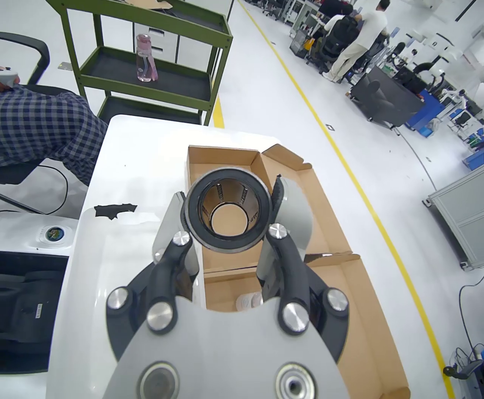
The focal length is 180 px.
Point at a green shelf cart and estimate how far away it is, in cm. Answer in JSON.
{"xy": [181, 81], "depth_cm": 103.9}
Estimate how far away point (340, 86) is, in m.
3.14
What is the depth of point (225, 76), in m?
2.03
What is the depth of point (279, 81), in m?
2.40
